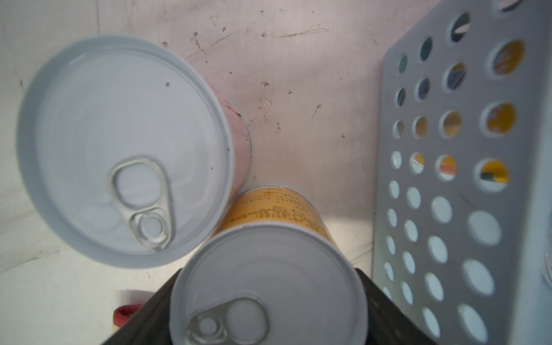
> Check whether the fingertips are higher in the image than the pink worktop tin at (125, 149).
No.
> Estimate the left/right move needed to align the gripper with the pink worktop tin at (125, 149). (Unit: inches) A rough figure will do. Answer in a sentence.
The TCP must translate sideways to align with the pink worktop tin at (125, 149), by 2 in left.
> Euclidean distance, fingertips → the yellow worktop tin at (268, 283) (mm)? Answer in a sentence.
The distance separating the yellow worktop tin at (268, 283) from the fingertips is 24 mm.
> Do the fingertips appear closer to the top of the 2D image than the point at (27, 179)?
No.
